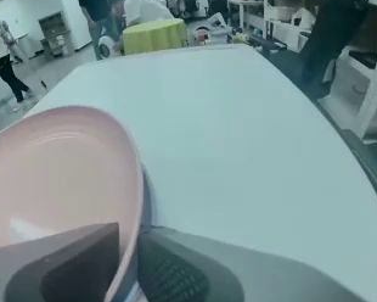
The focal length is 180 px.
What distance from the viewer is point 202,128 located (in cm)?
27.7

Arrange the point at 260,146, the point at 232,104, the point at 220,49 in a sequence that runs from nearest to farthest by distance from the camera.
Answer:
1. the point at 260,146
2. the point at 232,104
3. the point at 220,49

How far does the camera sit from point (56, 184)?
0.436 feet

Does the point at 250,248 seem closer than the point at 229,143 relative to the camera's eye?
Yes

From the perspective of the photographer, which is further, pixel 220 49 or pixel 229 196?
pixel 220 49

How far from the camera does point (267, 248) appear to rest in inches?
6.48

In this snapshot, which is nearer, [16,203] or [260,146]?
[16,203]

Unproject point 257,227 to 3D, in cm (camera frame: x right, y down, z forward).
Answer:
(6.8, 7.2, 17.8)

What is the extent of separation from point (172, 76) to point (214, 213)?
1.109 feet

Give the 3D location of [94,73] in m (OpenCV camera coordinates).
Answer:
(-0.280, -0.241, 0.481)

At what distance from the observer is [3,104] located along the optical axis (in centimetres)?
212.7

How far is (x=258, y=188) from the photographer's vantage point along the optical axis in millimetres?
208

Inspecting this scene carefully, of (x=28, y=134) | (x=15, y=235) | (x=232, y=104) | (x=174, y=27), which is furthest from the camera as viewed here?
(x=174, y=27)

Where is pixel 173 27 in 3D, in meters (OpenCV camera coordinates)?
(-0.074, -1.069, 1.415)

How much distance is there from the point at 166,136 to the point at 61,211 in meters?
0.172

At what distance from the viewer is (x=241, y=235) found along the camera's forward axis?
17.2 cm

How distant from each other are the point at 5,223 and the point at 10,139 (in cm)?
9.0

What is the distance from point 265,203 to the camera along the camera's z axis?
0.194 metres

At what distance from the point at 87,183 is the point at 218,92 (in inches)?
11.31

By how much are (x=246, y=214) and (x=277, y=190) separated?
4.8 centimetres

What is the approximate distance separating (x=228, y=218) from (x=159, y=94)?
26.6 centimetres

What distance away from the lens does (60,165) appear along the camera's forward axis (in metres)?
0.140

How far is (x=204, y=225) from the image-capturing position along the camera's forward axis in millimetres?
178
